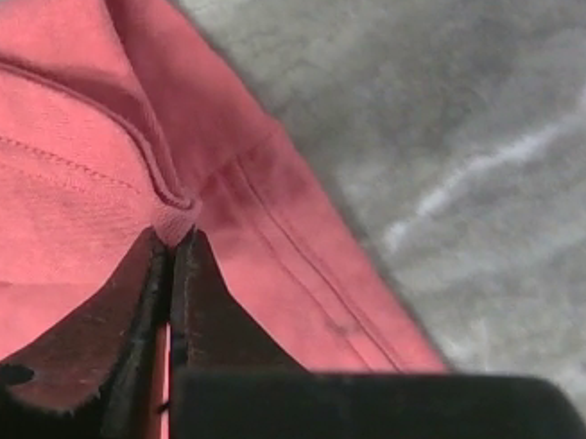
Q1. What depth does the camera see the surface at (327, 167) at?
A1. 0.167 meters.

Q2. What depth does the camera see the surface at (88, 24) at?
A2. 0.141 meters.

Q3. What depth does the camera see the surface at (398, 25) at?
A3. 0.150 meters.

Q4. What depth does the camera see the surface at (219, 36) at?
A4. 0.150 meters.

Q5. What depth does the camera see the surface at (425, 154) at?
A5. 0.166 meters.

Q6. What depth does the camera see the surface at (248, 280) at?
A6. 0.178 meters.

